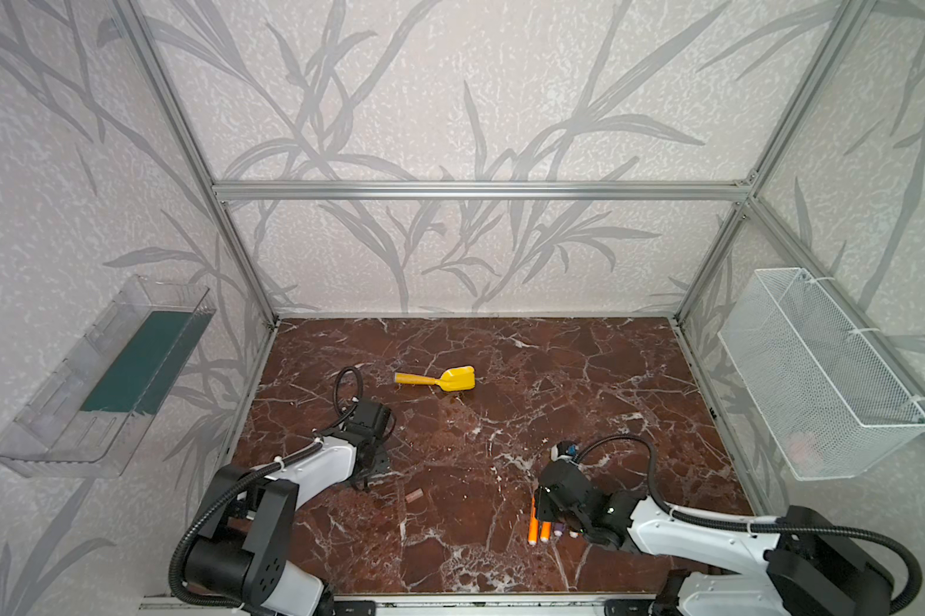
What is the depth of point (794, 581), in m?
0.422
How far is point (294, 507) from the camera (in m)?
0.484
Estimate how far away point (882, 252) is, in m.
0.701
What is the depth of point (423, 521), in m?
0.873
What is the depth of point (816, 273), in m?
0.795
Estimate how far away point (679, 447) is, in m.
0.983
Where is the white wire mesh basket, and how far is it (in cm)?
(842, 411), 62.2 cm
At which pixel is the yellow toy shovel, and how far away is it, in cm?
(457, 378), 110.2 cm
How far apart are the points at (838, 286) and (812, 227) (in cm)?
13.9
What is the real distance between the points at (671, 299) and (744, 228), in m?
0.271
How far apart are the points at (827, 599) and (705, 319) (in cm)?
89.8
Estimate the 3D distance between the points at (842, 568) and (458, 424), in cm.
69.8
